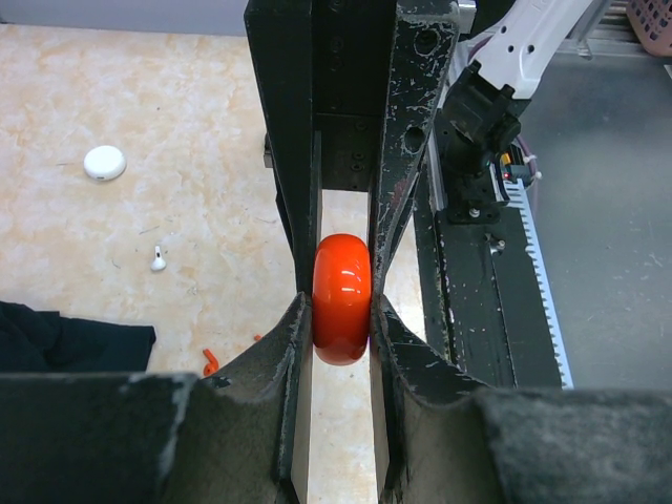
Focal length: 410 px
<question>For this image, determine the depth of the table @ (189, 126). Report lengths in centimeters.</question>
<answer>57.9 centimeters</answer>
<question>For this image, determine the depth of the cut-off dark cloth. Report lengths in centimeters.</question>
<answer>41.4 centimeters</answer>
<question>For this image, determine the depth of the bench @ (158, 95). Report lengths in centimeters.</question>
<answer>60.2 centimeters</answer>
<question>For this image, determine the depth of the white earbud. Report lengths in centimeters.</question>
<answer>47.4 centimeters</answer>
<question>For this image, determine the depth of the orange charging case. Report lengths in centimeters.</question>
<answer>13.3 centimeters</answer>
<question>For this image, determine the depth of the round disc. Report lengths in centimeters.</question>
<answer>52.1 centimeters</answer>
